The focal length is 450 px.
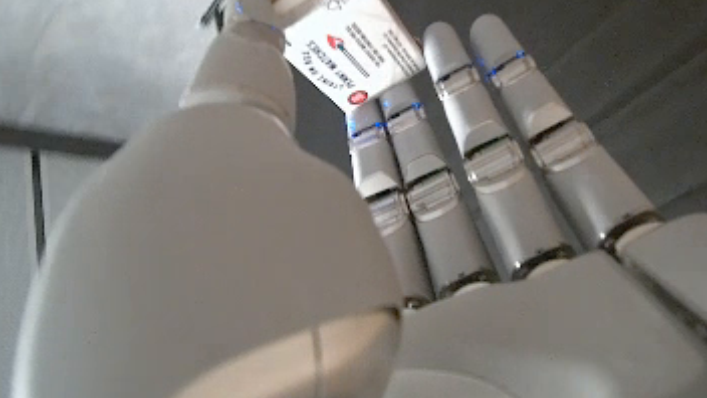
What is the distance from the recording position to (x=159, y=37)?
1.224 metres

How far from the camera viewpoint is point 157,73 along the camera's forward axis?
131.0cm

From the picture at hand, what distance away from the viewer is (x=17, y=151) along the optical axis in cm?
126.6

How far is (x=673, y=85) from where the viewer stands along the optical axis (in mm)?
419

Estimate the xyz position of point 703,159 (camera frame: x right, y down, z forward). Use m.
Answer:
(0.346, -0.035, 0.398)

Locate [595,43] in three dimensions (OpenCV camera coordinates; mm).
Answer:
(281, -166, 476)

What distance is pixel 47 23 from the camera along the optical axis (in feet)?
3.715

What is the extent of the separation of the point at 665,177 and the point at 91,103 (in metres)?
1.405

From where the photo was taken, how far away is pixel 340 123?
767 millimetres

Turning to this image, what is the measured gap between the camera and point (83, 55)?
122.0 cm

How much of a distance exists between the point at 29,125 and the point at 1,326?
0.557 metres

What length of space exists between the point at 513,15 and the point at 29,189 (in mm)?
1220

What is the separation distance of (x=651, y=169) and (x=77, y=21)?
125.2 centimetres

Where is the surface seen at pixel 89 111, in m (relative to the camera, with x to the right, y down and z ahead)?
(-0.731, -0.232, 1.360)

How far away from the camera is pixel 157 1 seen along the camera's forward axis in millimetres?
1143

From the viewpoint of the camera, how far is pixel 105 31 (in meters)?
1.177
